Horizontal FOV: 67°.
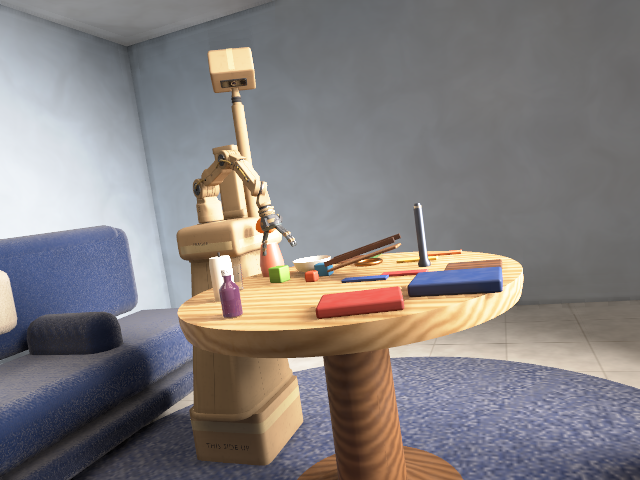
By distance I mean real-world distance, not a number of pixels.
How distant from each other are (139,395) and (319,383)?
0.97 meters

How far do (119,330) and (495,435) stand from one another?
1947 millimetres

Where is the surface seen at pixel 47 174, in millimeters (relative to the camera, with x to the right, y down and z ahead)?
(-2151, -517, 3793)

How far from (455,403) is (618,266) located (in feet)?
6.84

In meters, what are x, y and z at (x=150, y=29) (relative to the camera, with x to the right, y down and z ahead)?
(-1.561, -1.939, 4.426)

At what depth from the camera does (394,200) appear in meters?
4.04

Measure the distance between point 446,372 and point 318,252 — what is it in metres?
1.95

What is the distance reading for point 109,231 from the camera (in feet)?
11.33

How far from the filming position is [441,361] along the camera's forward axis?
110.53 inches

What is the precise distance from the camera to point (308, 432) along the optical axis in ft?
7.15

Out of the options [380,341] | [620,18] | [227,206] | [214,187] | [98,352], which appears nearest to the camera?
[380,341]

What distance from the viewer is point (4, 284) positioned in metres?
2.47

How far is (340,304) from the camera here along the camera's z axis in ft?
3.75

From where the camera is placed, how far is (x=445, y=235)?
12.902 ft

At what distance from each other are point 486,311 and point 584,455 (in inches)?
38.67

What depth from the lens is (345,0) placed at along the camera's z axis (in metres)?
3.96

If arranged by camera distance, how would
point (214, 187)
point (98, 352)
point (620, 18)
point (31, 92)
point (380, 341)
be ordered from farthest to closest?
1. point (31, 92)
2. point (620, 18)
3. point (98, 352)
4. point (214, 187)
5. point (380, 341)

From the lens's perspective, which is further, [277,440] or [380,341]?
[277,440]

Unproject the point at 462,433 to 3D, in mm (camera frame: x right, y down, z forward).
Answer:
(590, 801, 1990)

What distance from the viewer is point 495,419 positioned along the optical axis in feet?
6.78

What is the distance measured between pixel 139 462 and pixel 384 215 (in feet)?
8.73

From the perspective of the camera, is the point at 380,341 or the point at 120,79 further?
the point at 120,79

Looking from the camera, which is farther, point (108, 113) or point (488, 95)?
point (108, 113)
